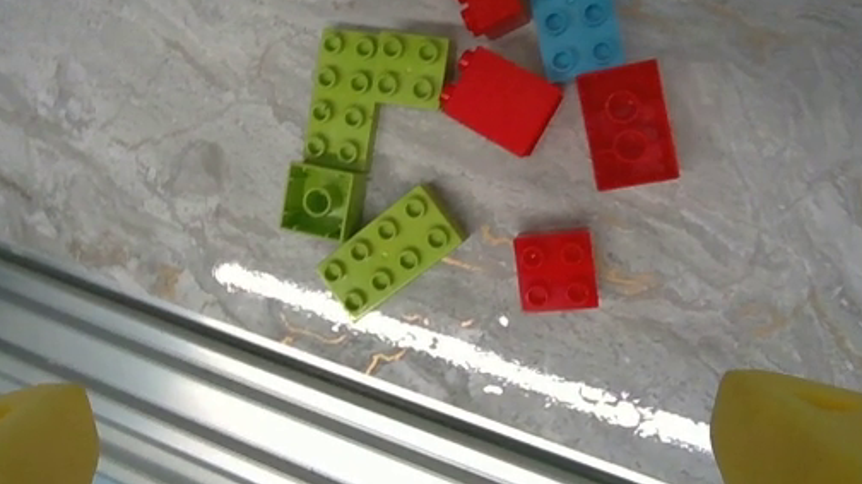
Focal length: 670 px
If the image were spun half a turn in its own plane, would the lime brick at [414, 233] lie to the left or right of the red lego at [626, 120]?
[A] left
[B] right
[B] right
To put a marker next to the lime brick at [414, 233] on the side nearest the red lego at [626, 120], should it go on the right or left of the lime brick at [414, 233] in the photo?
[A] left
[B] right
[B] right
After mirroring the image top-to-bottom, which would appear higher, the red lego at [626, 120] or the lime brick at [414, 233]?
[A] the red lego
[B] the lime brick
[B] the lime brick
